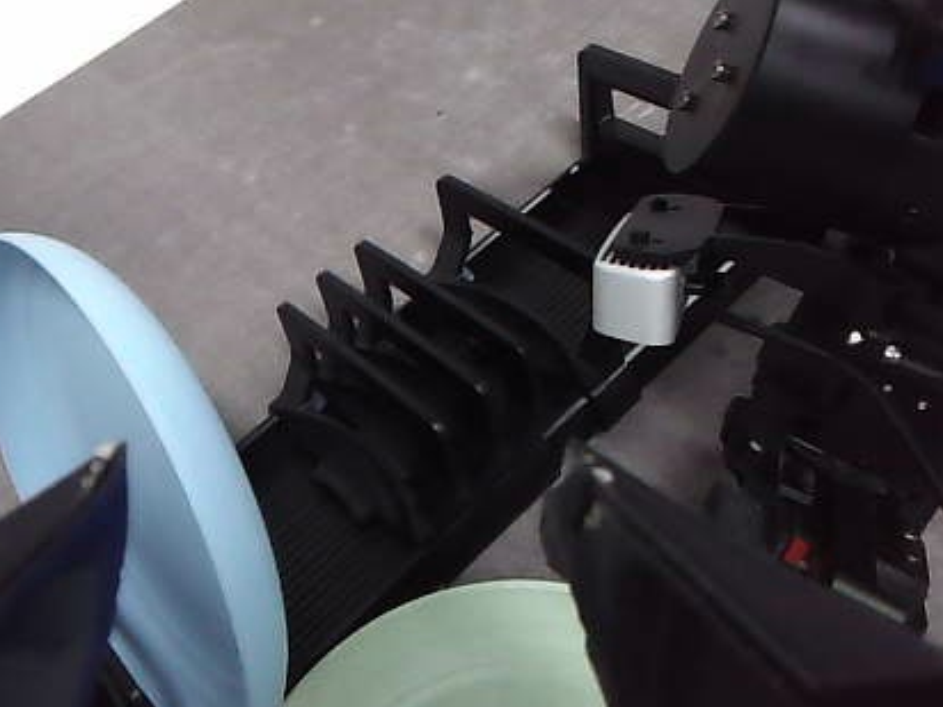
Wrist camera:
To center the gripper on the green plate seen at (456, 703), go left or right? right
To center the gripper on the blue plate seen at (81, 369), go left or right? left
The green plate seen at (456, 703) — how far ahead of the fingertips along the approach axis (millimetres)? A rough figure will do. Leave out the unit. 194
If the gripper moves 600 mm in the direction it points, is it still short of the blue plate seen at (81, 369), or not? Reply YES or NO. NO
